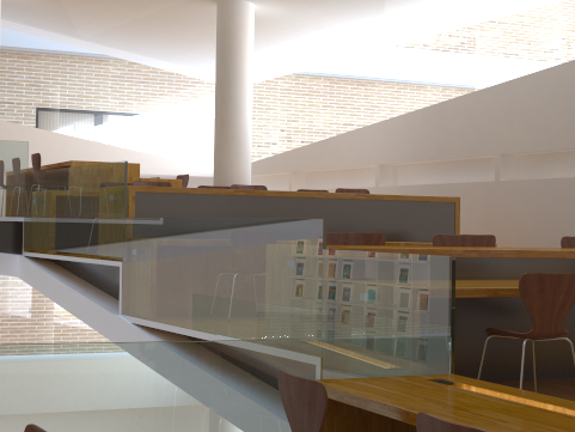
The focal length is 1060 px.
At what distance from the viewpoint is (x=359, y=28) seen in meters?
12.6

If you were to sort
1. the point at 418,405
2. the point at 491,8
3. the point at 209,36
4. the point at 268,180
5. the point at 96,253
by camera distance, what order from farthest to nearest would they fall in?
1. the point at 268,180
2. the point at 209,36
3. the point at 491,8
4. the point at 96,253
5. the point at 418,405

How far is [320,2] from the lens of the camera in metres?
11.6

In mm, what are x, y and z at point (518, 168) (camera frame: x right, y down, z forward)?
(2261, -474, 10619)

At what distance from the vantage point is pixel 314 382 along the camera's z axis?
398 cm

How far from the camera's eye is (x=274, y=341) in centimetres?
466

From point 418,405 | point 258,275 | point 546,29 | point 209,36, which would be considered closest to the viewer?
point 418,405

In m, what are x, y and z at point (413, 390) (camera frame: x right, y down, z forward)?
(0.51, 0.72, 4.43)

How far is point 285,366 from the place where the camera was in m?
4.68

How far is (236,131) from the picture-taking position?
11.9m

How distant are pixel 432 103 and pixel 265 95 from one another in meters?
4.21

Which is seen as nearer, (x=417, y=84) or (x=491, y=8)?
(x=491, y=8)

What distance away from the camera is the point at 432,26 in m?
11.8

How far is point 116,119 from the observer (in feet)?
52.1

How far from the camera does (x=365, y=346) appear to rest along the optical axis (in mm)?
4835

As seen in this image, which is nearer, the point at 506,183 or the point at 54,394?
the point at 54,394

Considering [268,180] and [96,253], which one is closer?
[96,253]

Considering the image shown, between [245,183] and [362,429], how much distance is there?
24.2 ft

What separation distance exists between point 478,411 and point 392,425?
2.83 ft

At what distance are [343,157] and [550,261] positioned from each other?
6.66 metres

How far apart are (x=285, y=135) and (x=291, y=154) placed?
538mm

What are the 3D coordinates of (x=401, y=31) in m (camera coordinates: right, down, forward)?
(1.31, -2.13, 12.34)

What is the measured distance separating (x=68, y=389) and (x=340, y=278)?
1.93 metres
